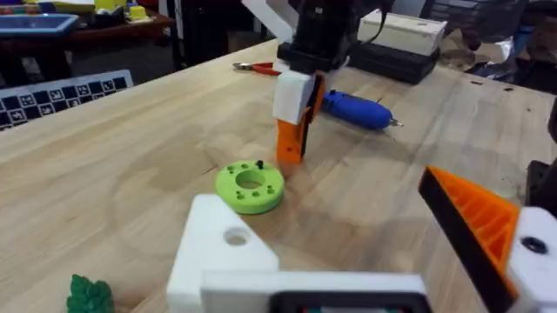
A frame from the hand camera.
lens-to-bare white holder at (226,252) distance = 12.7 cm
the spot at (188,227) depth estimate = 13.6 cm
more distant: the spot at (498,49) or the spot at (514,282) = the spot at (498,49)
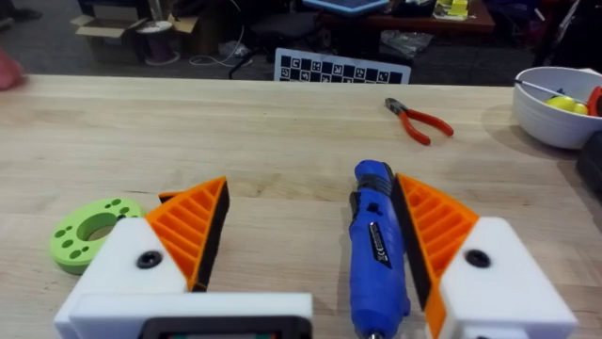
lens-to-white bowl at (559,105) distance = 45.8 cm
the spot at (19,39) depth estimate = 369.4 cm
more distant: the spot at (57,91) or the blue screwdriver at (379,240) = the spot at (57,91)
